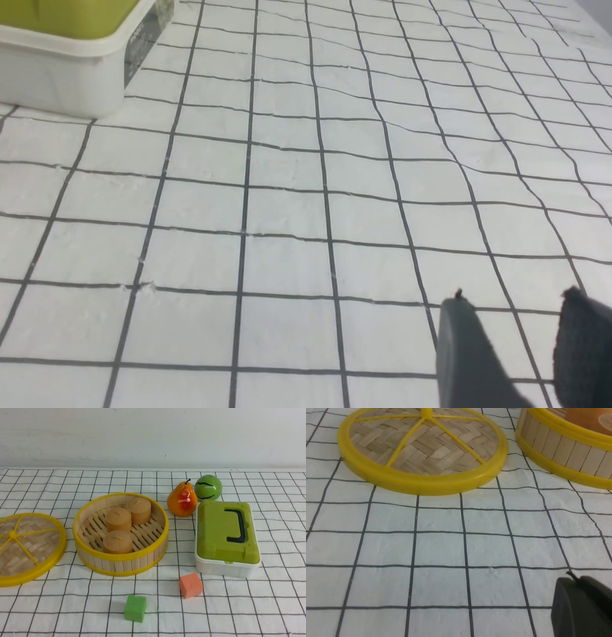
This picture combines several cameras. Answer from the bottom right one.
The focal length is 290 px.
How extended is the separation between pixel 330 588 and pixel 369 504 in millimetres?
101

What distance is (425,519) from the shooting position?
286 mm

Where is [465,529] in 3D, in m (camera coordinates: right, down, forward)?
(0.007, 0.007, 0.282)

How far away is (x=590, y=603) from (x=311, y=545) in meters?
0.232

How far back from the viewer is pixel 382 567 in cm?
24.1

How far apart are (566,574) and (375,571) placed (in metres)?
0.165

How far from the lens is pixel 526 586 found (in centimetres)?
24.0

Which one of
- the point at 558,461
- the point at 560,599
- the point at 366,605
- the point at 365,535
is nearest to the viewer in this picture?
the point at 560,599

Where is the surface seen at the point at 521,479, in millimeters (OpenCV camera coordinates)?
(77, -53, 352)

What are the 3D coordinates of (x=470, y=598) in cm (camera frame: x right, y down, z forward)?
(0.9, 6.0, 22.7)

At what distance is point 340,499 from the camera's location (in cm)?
29.6

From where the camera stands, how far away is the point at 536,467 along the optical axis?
376mm

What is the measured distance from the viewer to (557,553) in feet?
0.887

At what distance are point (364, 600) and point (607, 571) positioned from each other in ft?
0.690

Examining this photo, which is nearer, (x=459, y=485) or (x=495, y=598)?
(x=495, y=598)

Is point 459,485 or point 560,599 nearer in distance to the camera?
point 560,599

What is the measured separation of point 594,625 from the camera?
8.5cm

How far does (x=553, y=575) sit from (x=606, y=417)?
0.224 metres

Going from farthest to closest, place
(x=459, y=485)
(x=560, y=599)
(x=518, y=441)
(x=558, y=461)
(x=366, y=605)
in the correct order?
(x=518, y=441)
(x=558, y=461)
(x=459, y=485)
(x=366, y=605)
(x=560, y=599)

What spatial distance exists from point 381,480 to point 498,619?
18.6 cm

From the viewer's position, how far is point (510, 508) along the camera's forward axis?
1.019ft

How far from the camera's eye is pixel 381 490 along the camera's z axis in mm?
313
